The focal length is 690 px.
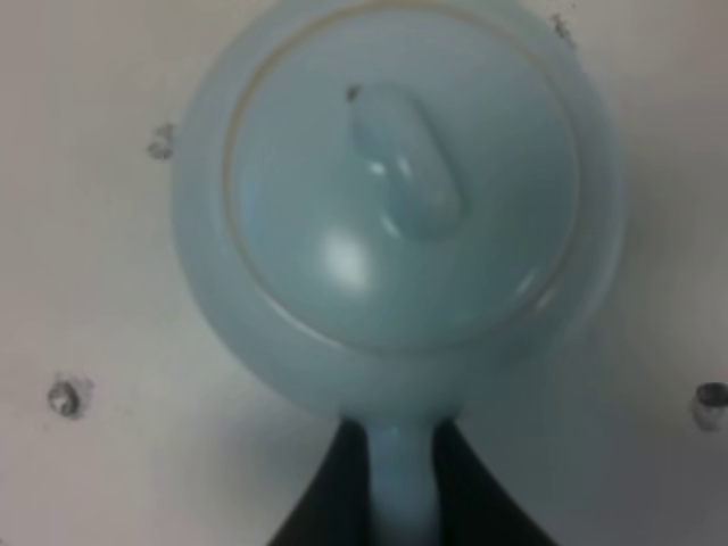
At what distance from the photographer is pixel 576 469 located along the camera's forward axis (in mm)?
188

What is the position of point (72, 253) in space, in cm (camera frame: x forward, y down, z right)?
(18.9, -0.6, -7.9)

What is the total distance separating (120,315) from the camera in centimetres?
18.8

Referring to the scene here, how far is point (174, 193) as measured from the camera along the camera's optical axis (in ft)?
0.56

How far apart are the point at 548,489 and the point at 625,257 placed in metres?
0.07

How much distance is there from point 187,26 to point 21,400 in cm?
11.0

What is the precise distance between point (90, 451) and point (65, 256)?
0.05 m

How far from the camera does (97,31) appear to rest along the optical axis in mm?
190

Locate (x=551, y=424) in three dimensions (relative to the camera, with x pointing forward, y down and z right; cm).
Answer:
(18.8, 4.1, 5.0)

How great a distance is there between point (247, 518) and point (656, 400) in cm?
11.5

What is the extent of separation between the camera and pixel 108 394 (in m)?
0.19

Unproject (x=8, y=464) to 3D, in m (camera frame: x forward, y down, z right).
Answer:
(0.187, 0.051, -0.096)

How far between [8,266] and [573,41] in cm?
16.5

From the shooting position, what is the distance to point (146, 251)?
189 mm

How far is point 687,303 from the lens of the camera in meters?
0.19

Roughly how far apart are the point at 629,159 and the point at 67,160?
152mm

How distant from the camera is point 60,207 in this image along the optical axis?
18.9 cm

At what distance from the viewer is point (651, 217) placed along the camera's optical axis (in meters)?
0.19
